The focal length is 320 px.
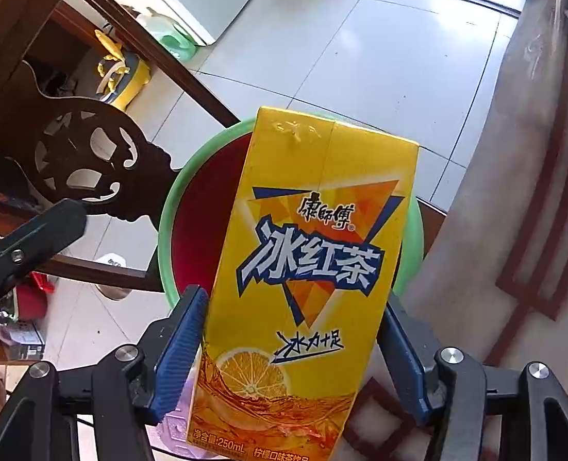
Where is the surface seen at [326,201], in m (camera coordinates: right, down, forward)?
(0.013, -0.009, 0.098)

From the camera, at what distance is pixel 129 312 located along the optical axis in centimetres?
124.0

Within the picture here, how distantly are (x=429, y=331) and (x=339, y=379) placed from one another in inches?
1.32

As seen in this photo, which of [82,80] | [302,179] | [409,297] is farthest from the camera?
[82,80]

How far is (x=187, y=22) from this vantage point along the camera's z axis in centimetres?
117.9

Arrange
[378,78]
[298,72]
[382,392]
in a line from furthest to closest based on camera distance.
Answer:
[298,72]
[378,78]
[382,392]

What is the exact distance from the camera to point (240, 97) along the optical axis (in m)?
1.20

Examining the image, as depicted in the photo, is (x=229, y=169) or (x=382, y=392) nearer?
(x=382, y=392)

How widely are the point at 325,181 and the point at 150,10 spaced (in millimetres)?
1609

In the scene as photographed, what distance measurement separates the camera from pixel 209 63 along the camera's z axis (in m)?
1.33

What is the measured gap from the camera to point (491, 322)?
125 millimetres

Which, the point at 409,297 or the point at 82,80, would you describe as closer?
the point at 409,297

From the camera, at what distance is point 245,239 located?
0.10 meters

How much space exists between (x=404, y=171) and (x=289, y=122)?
41 mm

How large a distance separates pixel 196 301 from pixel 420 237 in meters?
0.16

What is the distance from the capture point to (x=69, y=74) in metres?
2.04

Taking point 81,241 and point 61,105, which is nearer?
point 61,105

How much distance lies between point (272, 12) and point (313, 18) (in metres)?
0.24

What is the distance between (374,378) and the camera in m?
0.15

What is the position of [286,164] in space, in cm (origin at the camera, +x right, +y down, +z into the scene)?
(0.1, -2.1, 9.9)

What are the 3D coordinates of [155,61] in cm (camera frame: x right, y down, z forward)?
(-17.3, -22.4, 35.7)

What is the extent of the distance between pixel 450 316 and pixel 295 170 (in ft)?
0.34

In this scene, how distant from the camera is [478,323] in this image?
0.418 feet
